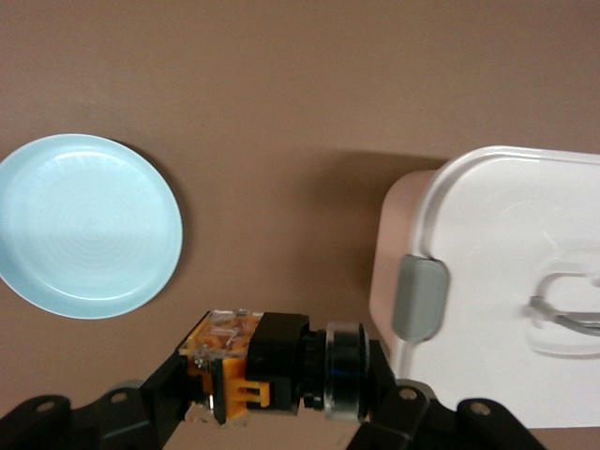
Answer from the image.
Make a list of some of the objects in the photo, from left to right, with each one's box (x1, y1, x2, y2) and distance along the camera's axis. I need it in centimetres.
1. light blue plate: [0, 134, 183, 319]; 37.0 cm
2. pink and white lunchbox: [370, 146, 600, 428]; 27.8 cm

